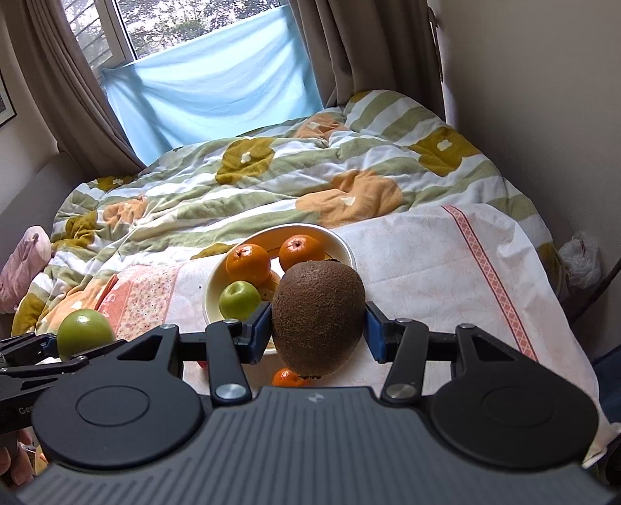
Operator: Can you tell how far the surface at <399, 24> is from the camera?
Robot: 1024 millimetres
Operator: Is it the green apple near <240, 299> or the surface at <186, 47> that's closer to the camera?
Robot: The green apple near <240, 299>
Operator: Straight-line distance, the brown kiwi near <318, 316> to the surface at <421, 114>?
Robot: 1059 millimetres
Operator: Which of the two, the brown kiwi near <318, 316> or the surface at <145, 327>, is further from the camera?
Robot: The surface at <145, 327>
